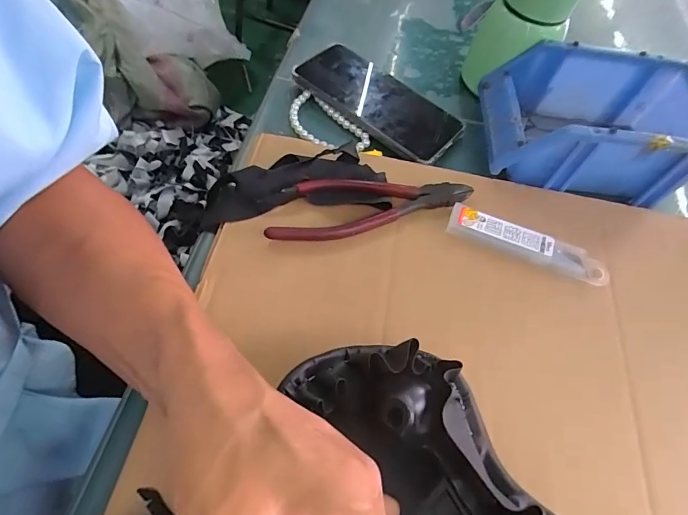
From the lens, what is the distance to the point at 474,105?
46.0 cm

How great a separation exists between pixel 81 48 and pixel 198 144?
1.15m

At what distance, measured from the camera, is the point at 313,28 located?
0.48 meters

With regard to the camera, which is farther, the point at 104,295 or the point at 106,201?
the point at 106,201

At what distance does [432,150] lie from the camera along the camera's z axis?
14.71 inches

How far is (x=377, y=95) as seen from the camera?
1.308 feet

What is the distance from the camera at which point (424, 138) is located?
0.38 meters

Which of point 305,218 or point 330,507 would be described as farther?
point 305,218

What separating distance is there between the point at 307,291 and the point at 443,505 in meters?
0.15

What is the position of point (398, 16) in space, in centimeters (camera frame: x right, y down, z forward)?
(6.6, -29.6, 50.3)

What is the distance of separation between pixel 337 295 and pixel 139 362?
0.475 feet

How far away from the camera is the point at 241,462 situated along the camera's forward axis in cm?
14.0

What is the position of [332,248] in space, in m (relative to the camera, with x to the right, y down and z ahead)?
(-0.009, -0.007, 0.309)

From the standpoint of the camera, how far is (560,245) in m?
0.32

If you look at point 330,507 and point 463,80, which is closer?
point 330,507

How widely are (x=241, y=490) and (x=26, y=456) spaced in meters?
0.29

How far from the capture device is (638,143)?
32.1 centimetres

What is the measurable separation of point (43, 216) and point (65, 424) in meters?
0.21

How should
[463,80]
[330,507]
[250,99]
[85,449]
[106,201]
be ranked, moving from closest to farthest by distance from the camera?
[330,507]
[106,201]
[85,449]
[463,80]
[250,99]

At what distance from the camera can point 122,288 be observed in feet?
0.66

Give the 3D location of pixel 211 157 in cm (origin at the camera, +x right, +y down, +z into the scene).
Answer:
(-39.7, -29.9, 123.4)

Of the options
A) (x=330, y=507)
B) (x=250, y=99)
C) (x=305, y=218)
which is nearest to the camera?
(x=330, y=507)

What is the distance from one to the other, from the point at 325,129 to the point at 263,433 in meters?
0.31
